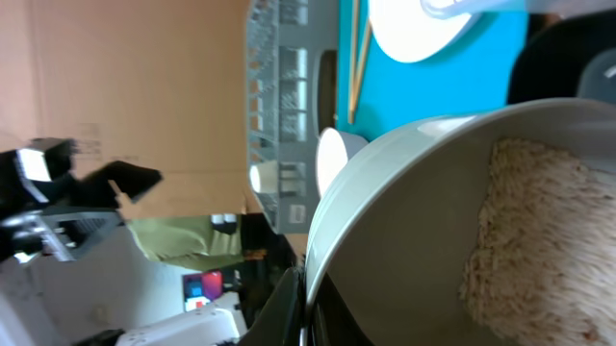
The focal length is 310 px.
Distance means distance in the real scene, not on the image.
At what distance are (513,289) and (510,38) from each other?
7.11 inches

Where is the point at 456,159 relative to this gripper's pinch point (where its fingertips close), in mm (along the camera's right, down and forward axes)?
(57, -40, 22)

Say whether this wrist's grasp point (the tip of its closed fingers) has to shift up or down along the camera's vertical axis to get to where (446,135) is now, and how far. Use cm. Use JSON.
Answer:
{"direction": "up", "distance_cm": 4.3}

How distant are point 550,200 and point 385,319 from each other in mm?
79

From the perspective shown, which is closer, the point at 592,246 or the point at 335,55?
the point at 592,246

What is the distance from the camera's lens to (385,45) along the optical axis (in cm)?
32.8

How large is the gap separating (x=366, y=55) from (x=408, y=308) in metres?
0.353

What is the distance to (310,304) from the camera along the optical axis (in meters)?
0.073

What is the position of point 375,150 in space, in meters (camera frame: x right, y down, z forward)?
(0.022, -0.007, 0.098)

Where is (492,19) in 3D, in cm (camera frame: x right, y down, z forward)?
(13.9, -11.4, 23.0)

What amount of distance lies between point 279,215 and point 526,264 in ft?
1.456

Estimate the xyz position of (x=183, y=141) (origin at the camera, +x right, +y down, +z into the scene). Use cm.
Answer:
(-38.2, -9.4, 97.8)

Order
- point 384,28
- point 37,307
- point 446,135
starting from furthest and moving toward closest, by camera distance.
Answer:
point 37,307 > point 384,28 > point 446,135

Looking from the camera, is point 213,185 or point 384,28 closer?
point 384,28

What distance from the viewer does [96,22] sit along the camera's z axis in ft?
2.794

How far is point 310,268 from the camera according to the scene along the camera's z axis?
8.2 cm

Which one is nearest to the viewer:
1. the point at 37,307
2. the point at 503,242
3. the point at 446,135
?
the point at 446,135

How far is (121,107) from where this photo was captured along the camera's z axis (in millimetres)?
918

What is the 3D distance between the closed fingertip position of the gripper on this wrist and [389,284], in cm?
5.3

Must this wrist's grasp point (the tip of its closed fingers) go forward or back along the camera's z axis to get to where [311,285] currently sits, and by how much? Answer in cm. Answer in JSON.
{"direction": "back", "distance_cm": 2.0}

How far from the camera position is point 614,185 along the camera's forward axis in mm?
103

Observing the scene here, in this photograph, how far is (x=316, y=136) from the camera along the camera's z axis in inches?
20.84

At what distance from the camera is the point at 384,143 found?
97 millimetres

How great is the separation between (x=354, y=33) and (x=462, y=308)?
384 millimetres

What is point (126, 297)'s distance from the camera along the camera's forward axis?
9.867ft

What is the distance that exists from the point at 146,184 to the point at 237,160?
0.589 metres
